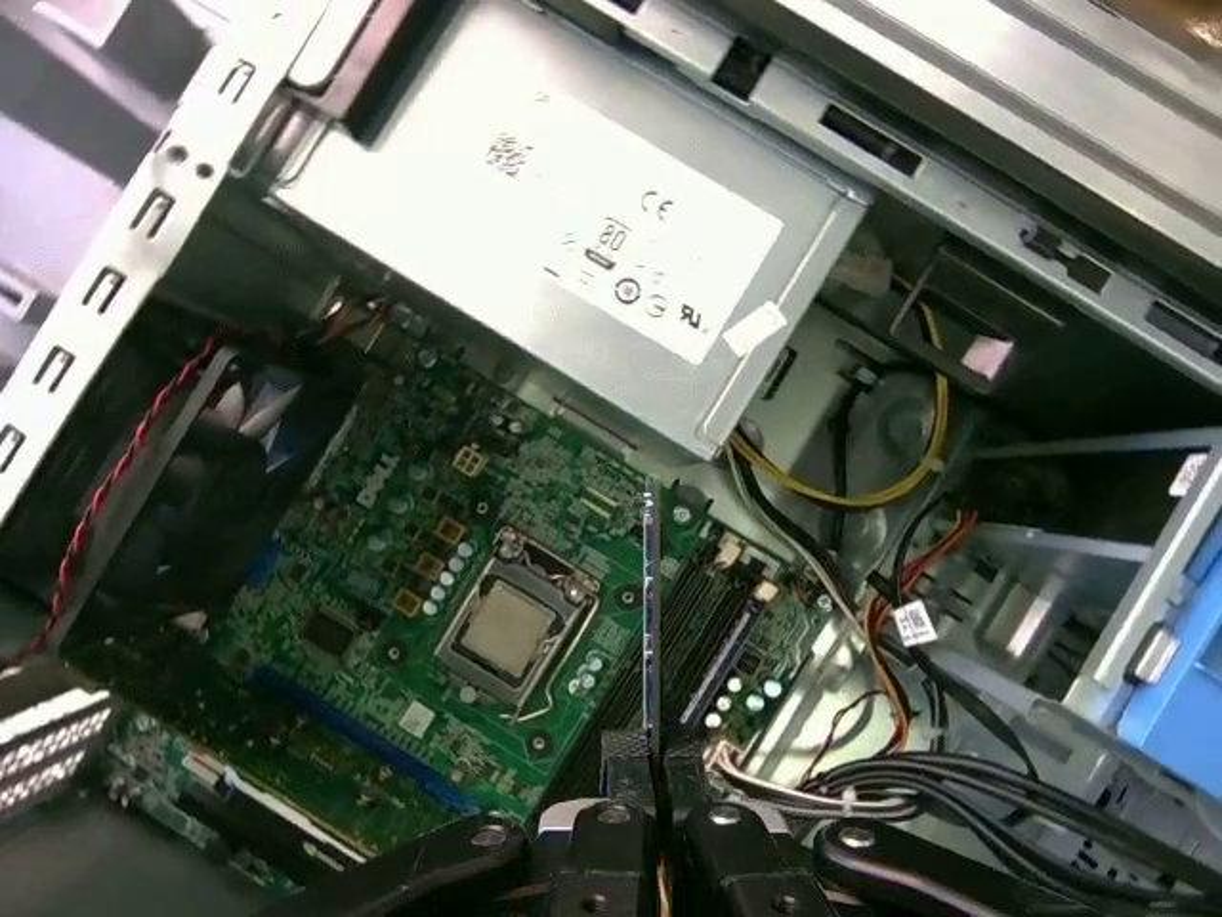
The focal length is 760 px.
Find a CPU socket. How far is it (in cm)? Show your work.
Location: (520, 616)
Opposite edges: (479, 688), (556, 558)
Span in the image = √((556 - 479)² + (688 - 558)²) = 151 px
Actual span ≈ 6.5 cm
Depth = focal length × actual span / span in the image = 760 × 6.5 / 151 = 32.7 cm
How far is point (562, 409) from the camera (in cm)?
34.2
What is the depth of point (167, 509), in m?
0.216
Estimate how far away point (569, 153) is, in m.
0.193
